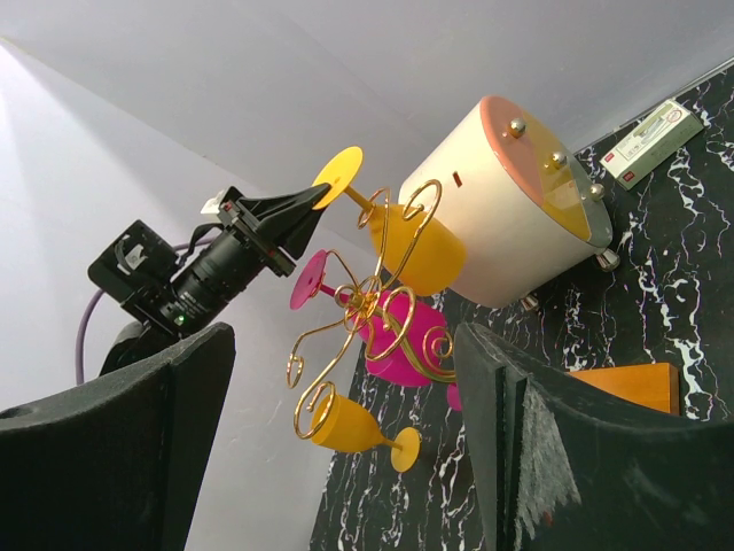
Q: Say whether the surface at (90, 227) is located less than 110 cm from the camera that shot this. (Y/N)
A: Y
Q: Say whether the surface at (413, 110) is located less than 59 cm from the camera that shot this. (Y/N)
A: N
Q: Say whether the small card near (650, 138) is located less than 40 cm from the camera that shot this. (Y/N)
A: N
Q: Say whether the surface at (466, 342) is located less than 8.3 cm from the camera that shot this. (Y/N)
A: N
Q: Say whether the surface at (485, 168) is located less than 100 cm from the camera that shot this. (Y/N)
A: Y
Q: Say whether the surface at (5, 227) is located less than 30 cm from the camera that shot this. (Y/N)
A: N
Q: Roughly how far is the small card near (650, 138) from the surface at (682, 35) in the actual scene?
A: 15.0 cm
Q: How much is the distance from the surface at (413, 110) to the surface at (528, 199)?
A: 40.1 cm
